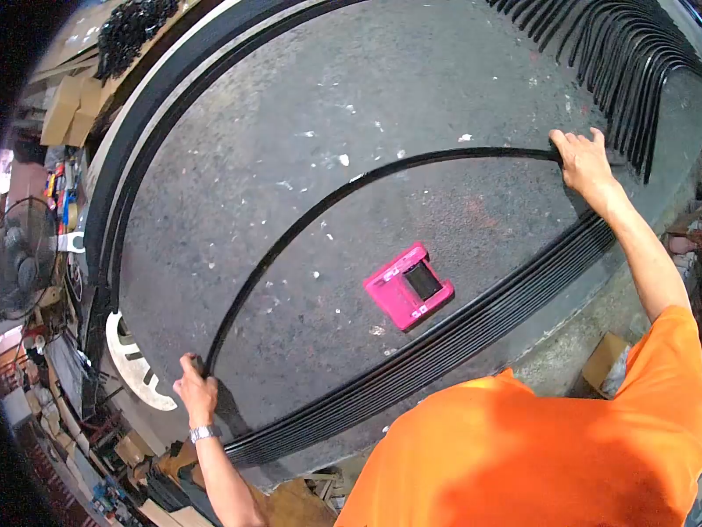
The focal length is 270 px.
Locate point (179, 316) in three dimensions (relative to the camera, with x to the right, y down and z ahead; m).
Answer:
(-0.400, 0.115, 0.521)

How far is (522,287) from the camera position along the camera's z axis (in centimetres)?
38.8

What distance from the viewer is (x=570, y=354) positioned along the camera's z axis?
3.837 ft

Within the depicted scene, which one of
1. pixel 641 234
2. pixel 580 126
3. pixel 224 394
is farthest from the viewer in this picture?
pixel 224 394

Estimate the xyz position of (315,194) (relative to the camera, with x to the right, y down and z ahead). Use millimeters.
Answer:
(-62, -115, 444)

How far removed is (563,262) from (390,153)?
1.178 ft

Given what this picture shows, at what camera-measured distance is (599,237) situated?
1.125 feet

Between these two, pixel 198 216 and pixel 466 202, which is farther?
pixel 198 216

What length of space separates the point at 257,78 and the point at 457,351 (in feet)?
2.193

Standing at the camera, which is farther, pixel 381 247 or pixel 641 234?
pixel 381 247

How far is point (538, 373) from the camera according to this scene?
1232 mm

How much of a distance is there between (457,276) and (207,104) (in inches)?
25.28

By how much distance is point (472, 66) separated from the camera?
1.217 feet

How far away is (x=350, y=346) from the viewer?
45.6 centimetres

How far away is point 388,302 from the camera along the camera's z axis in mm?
410

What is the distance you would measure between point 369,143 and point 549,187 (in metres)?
0.326

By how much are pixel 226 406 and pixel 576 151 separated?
83.8cm

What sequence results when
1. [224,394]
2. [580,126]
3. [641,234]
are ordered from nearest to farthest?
[641,234]
[580,126]
[224,394]

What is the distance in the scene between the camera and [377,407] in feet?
1.482

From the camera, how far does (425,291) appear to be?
398 millimetres

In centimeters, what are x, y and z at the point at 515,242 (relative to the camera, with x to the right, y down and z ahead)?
(27.1, -3.7, 38.9)

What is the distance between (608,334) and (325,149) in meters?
1.897

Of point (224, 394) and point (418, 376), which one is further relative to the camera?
point (224, 394)
